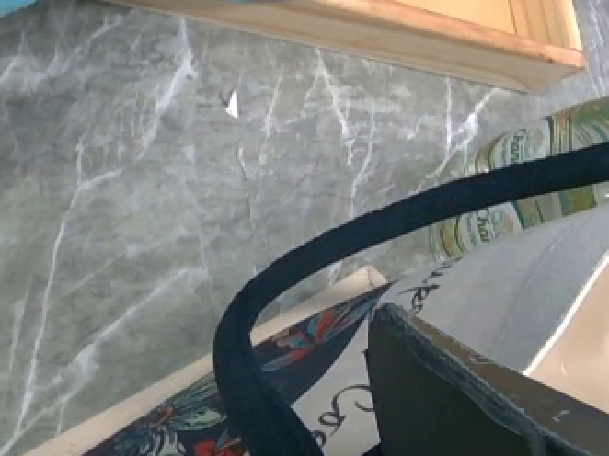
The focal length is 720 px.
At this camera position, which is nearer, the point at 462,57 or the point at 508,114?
the point at 462,57

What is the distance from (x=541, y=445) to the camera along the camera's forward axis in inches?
3.20

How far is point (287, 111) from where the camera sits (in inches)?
19.31

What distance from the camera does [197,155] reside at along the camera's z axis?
0.437 meters

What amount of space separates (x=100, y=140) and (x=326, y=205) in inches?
6.47

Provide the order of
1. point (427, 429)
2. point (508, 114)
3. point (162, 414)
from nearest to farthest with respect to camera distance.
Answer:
point (427, 429), point (162, 414), point (508, 114)

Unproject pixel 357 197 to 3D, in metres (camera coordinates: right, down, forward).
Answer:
(0.035, -0.021, 0.513)

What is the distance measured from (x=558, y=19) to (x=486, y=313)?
1.635 feet

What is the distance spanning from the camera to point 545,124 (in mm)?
534

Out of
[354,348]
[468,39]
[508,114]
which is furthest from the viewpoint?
[508,114]

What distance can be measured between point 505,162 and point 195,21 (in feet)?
0.823

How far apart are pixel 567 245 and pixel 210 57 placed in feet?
0.990

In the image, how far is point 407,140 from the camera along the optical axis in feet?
1.829

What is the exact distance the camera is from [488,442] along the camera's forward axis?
0.092m

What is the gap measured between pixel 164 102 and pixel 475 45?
252 mm

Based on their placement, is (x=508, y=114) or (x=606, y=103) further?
(x=508, y=114)

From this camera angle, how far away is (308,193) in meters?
0.485

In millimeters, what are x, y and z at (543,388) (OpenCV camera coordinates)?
(32, 22, 104)

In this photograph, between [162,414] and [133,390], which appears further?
[133,390]

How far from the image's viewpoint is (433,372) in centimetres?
11.1

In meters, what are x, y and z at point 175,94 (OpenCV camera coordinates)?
(-0.079, -0.082, 0.437)

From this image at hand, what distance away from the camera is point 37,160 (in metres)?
0.371

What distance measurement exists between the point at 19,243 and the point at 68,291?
3.6 cm
